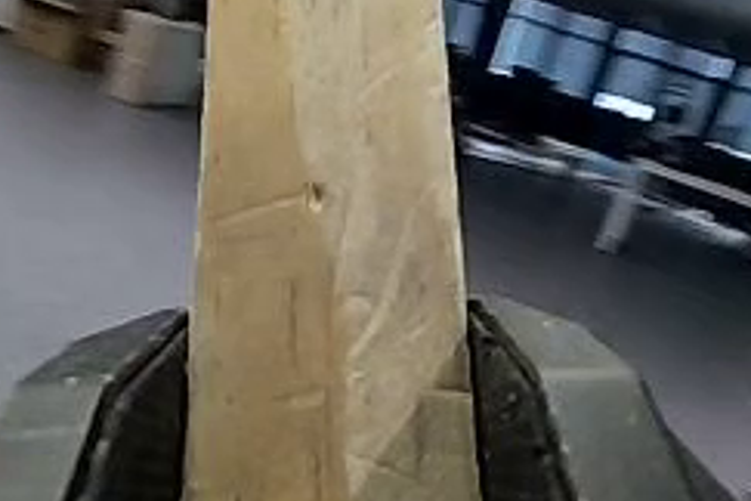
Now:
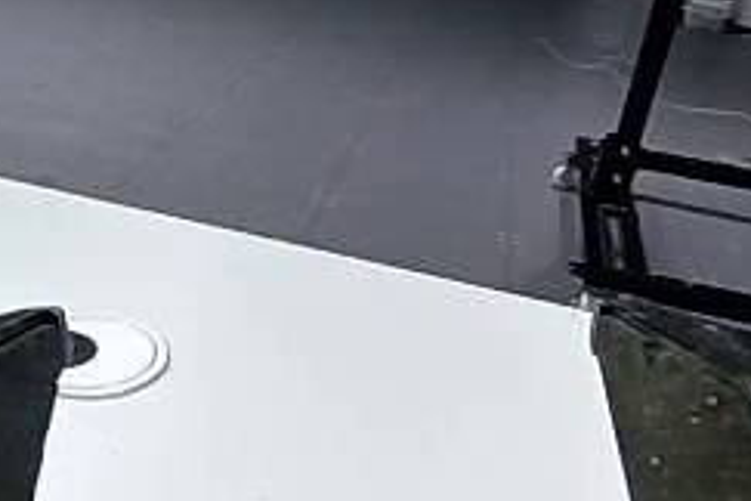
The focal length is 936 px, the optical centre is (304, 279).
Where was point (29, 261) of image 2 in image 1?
out of view
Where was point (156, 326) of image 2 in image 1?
out of view
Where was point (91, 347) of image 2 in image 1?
out of view
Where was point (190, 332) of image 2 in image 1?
out of view
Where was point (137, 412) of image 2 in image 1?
out of view
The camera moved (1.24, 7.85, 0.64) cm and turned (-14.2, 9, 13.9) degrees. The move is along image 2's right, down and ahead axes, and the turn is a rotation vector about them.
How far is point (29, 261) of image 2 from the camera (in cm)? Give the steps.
Match in image 1: out of view, so can't triangulate
Estimated depth ~ 42.5 cm
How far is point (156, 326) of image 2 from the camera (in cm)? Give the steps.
Match in image 1: out of view, so can't triangulate
Estimated depth ~ 39.1 cm
